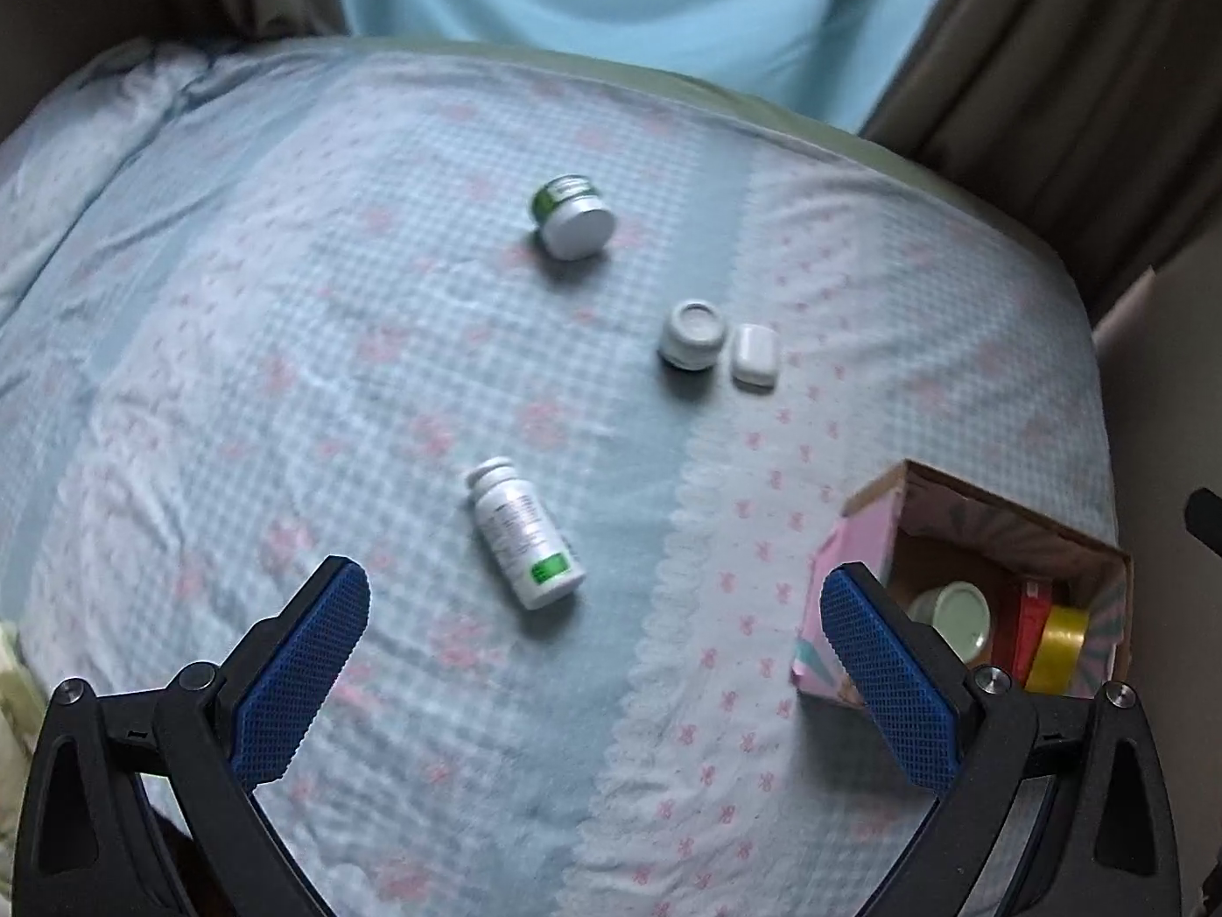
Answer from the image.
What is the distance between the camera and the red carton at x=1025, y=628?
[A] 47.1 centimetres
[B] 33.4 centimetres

B

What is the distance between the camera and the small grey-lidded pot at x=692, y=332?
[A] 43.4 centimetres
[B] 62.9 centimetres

A

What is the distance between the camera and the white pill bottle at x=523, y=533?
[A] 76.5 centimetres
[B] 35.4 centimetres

B

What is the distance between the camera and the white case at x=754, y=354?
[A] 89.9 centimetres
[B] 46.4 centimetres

B

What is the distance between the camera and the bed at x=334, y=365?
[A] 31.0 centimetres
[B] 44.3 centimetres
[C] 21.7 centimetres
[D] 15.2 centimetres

B

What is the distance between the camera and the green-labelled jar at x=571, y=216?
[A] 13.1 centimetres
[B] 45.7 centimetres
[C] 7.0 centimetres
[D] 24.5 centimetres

B

